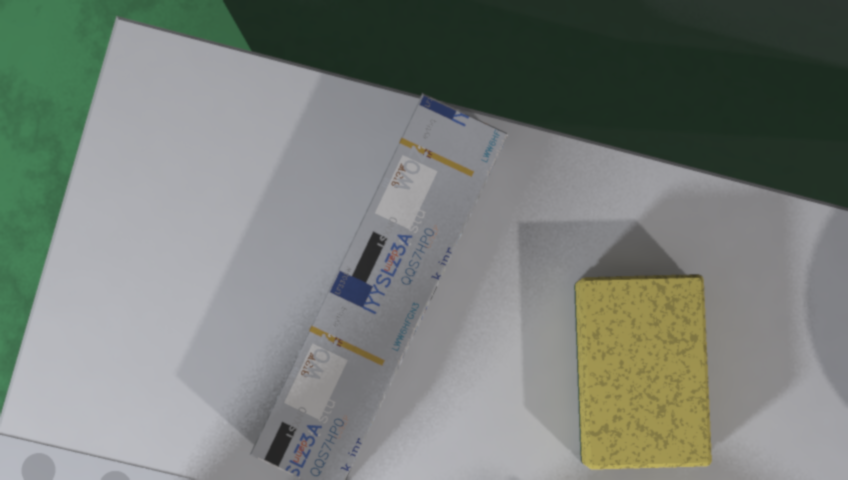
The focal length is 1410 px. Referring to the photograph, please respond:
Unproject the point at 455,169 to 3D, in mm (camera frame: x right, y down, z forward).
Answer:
(15, -34, 680)

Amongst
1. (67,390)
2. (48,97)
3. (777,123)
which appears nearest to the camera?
(67,390)

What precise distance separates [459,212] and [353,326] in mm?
75

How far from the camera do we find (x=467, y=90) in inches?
43.76

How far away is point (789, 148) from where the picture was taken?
1010 millimetres

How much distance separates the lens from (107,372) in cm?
71.1

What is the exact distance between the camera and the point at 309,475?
2.189ft

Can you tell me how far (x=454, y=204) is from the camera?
26.70 inches

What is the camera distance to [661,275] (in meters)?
0.685

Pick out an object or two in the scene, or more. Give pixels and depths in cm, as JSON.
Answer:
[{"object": "sponge", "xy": [642, 371], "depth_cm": 67.9}]

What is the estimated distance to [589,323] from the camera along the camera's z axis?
2.235ft

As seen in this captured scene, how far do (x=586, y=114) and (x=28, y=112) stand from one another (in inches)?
29.62

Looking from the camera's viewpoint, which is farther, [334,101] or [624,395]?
[334,101]

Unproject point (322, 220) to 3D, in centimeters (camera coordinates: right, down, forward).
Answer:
(-5.2, -1.0, 71.8)

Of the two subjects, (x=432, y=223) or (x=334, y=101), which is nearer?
(x=432, y=223)

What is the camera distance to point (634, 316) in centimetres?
68.2

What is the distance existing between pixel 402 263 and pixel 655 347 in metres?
0.129

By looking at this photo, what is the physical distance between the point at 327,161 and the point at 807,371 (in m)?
0.266
